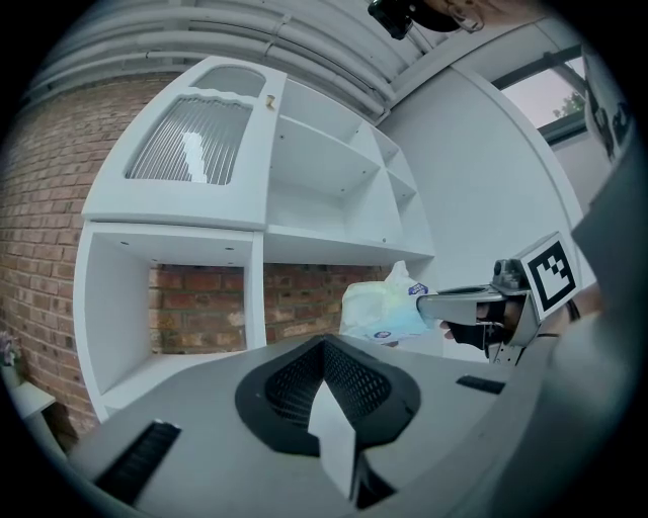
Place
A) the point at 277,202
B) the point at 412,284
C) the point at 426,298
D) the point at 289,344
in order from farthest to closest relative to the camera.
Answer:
1. the point at 277,202
2. the point at 412,284
3. the point at 426,298
4. the point at 289,344

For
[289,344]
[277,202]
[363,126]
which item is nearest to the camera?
[289,344]

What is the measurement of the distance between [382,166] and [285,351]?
2.042ft

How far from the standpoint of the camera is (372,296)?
19.4 cm

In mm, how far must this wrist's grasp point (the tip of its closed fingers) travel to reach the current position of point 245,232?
179

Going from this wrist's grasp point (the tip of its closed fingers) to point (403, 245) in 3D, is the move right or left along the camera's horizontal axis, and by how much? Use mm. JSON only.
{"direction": "right", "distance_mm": 239}

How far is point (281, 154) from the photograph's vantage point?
16.03 inches

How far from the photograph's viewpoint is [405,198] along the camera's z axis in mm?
685

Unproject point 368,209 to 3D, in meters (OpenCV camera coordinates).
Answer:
(0.165, -0.186, 0.544)

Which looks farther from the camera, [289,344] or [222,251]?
[222,251]

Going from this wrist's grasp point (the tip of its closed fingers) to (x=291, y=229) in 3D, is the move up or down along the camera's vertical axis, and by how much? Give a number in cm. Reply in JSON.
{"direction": "up", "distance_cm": 10.4}

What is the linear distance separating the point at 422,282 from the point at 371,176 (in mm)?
517

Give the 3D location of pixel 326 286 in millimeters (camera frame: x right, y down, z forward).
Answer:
(11, 114, 630)

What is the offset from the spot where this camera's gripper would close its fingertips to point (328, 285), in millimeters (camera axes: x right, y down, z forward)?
(11, 58, 528)

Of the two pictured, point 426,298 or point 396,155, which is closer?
point 426,298

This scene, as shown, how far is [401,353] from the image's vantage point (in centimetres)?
7.7

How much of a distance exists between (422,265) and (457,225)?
436 mm

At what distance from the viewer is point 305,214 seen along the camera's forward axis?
0.556 m

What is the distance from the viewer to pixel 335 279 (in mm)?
665

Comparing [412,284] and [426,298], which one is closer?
[426,298]

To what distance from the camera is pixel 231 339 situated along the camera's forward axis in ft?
1.310

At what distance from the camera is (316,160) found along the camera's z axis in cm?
44.8

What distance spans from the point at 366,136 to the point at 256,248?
688 mm

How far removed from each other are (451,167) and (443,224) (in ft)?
1.277

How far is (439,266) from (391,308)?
91.6 cm

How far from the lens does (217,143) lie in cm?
19.3

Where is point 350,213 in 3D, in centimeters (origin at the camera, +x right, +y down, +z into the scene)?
(11.3, -19.3, 62.4)
